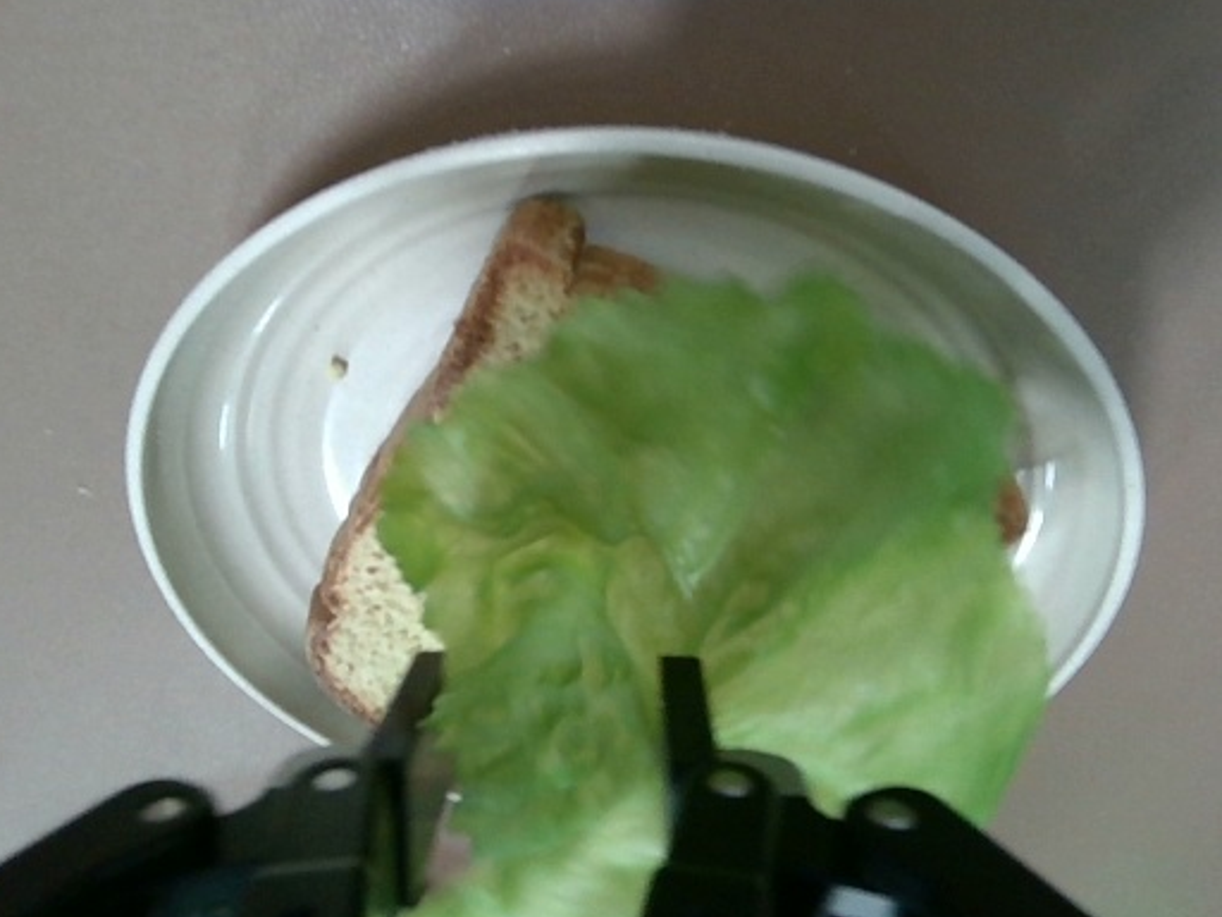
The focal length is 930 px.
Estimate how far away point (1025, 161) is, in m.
0.157
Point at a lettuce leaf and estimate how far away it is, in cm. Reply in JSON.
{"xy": [745, 478], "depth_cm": 14.4}
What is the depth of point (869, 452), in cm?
14.5
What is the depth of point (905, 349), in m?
0.150
